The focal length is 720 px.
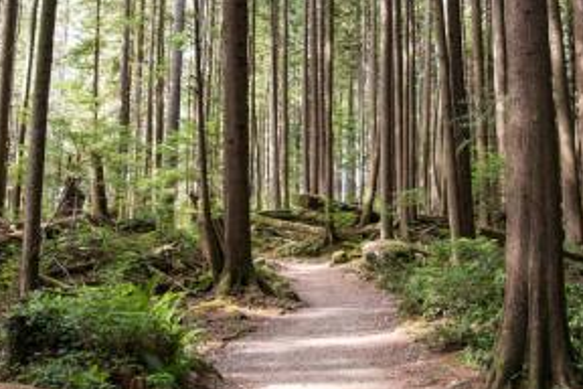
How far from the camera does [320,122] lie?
86.1ft

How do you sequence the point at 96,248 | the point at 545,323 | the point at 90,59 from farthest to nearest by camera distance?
1. the point at 90,59
2. the point at 96,248
3. the point at 545,323

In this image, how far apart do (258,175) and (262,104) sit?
7.59 meters

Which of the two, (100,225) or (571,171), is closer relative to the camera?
(571,171)

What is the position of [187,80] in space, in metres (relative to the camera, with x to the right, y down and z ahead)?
(-4.74, -5.29, 33.03)

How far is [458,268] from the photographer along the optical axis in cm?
1036

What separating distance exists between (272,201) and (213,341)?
2210cm

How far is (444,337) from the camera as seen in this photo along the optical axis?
9.19 m

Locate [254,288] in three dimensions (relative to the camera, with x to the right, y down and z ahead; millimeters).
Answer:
(-628, 1615, 12798)

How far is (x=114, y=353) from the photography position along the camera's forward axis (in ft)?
23.6

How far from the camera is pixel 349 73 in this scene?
3900cm

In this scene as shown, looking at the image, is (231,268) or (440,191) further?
(440,191)

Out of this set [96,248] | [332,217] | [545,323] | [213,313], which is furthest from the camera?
[332,217]

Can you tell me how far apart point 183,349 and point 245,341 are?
2492 millimetres

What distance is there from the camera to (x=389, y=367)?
897 cm

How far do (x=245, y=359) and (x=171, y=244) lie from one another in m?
5.69

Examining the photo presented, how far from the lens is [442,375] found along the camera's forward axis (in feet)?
26.9

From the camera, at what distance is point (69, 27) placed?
1365 inches

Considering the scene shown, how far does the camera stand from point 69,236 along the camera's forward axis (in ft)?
49.2

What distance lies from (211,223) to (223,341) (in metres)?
3.15

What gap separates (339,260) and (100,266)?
626cm

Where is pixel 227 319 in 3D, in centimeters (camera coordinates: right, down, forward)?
(-97, 192, 1153)

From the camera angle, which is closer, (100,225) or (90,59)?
(100,225)
